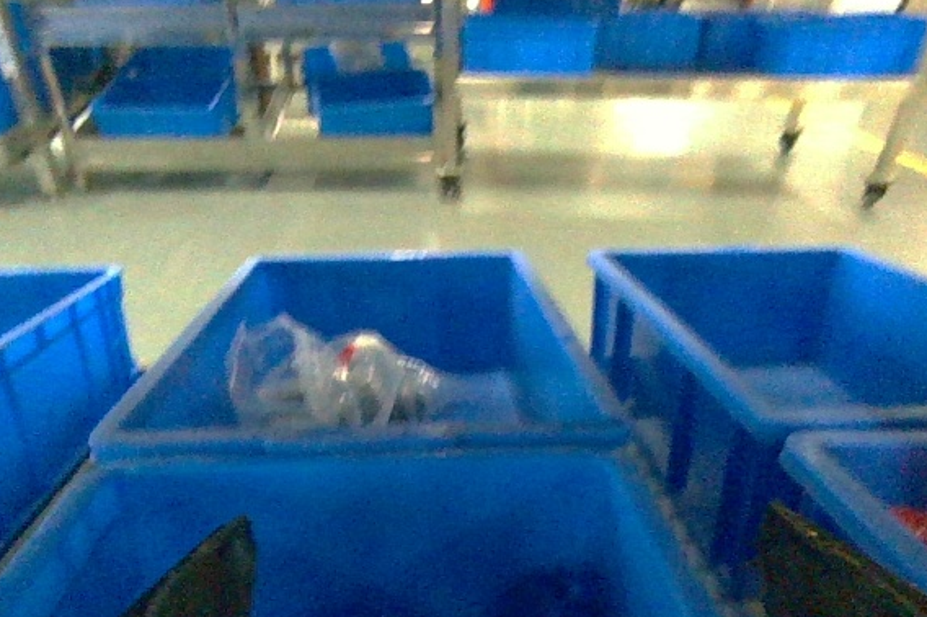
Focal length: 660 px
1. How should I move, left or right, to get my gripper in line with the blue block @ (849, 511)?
right
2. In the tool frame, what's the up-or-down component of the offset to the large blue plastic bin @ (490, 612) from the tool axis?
28.0 centimetres down
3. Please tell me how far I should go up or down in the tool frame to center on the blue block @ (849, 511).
15.7 centimetres down
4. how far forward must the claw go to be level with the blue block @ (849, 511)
18.4 centimetres
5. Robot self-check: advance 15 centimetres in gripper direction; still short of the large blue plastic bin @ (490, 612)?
yes
